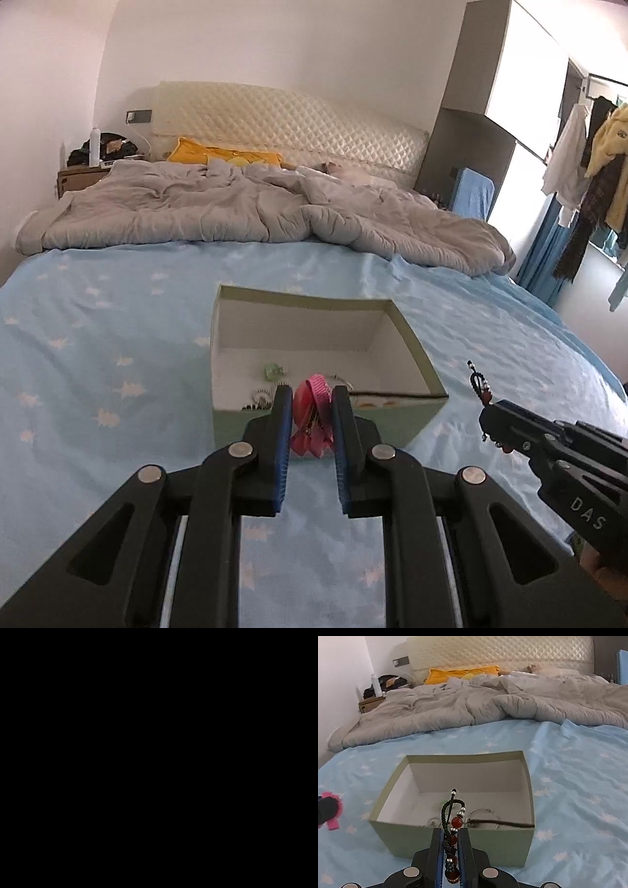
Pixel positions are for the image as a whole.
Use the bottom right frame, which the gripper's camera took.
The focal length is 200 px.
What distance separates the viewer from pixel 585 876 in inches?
9.52

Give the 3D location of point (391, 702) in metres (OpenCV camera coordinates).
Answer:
(-0.473, -0.365, 1.072)

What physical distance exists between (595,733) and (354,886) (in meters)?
0.756

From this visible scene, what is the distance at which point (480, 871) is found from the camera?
3.04 inches

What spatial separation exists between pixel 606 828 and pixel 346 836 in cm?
54.9

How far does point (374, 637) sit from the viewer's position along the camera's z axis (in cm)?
153.4

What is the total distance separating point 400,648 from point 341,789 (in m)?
1.664

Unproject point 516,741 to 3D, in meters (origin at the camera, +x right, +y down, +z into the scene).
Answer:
(0.137, -0.064, 0.614)

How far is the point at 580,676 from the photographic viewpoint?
45.50 inches

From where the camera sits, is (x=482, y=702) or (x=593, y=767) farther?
(x=482, y=702)

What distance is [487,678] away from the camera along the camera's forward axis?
1.209 m

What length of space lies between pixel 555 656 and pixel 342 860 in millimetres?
1913

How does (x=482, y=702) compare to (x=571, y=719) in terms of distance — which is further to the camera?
(x=482, y=702)

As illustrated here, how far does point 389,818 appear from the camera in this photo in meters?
0.312

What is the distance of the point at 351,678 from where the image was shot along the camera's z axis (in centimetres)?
140.0

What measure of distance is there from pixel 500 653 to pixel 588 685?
34.63 inches

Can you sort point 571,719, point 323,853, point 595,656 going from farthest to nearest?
point 595,656, point 571,719, point 323,853

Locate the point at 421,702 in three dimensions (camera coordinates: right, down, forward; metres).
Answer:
(-0.243, -0.296, 0.916)

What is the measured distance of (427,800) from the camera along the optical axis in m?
0.427

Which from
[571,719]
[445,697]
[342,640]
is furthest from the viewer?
[342,640]

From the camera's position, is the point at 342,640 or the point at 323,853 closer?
the point at 323,853

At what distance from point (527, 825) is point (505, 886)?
0.179 m

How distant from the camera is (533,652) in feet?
4.847
